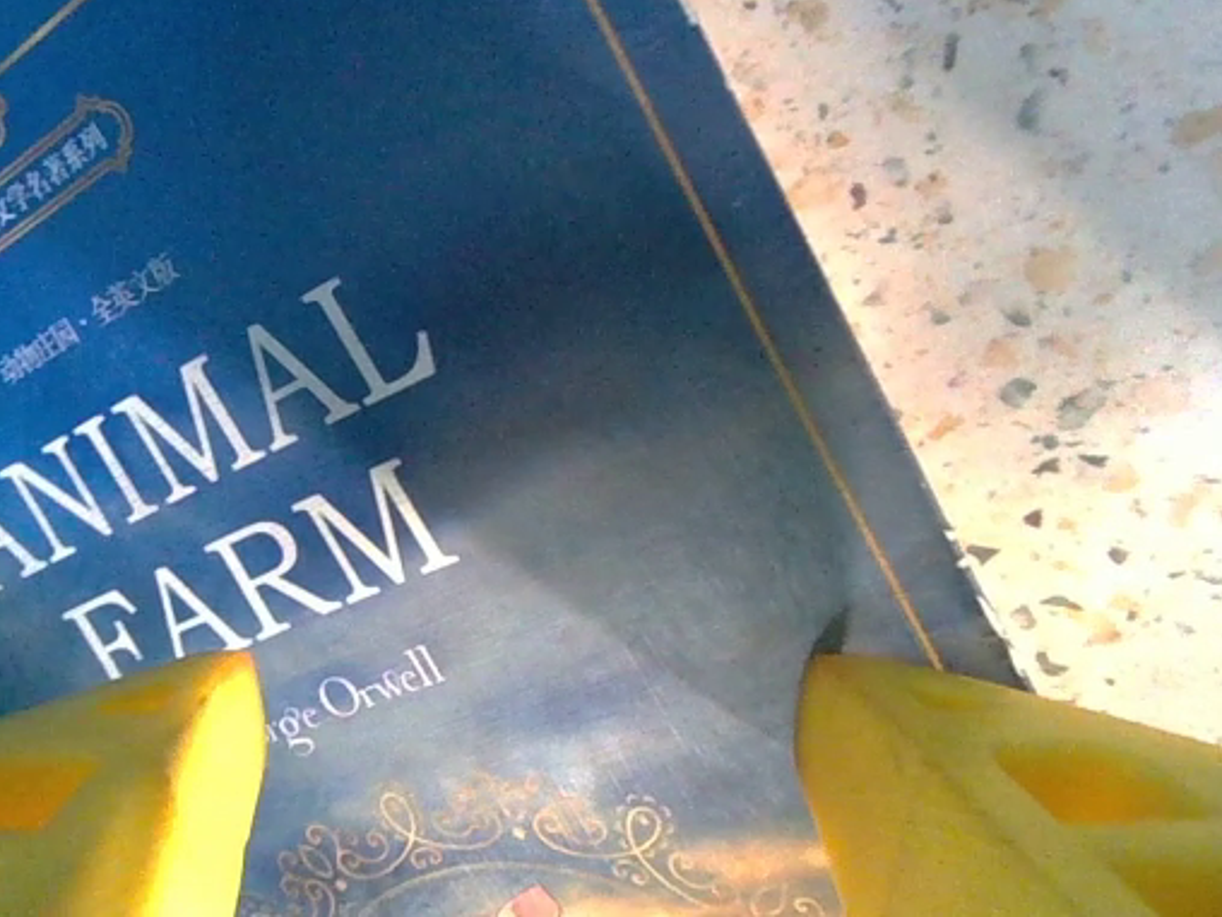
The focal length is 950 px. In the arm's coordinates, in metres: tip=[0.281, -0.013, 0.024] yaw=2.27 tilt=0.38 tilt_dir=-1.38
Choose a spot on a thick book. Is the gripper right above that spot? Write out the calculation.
Thick book: at (304, 277)
Spot straight below the gripper: (565, 647)
Error right in the image ≈ -0.030 m
Error up in the image ≈ 0.039 m
Image right, in the arm's axes = (cos(yaw), sin(yaw)) = (cos(2.27), sin(2.27)) = (-0.644, 0.765)
Image up, in the arm's axes = (-sin(yaw), cos(yaw)) = (-0.765, -0.644)
Move = error right × image right + error up × image up = -0.030 × (-0.644, 0.765) + 0.039 × (-0.765, -0.644) = (-0.011, -0.048) m
New position = tip + move = (0.281, -0.013) + (-0.011, -0.048) = (0.270, -0.061) m
Distance to move = √((-0.011)² + (-0.048)²) = 0.049 m
Lined up (within 0.02 m)? 0.049 ≥ 0.02, so no
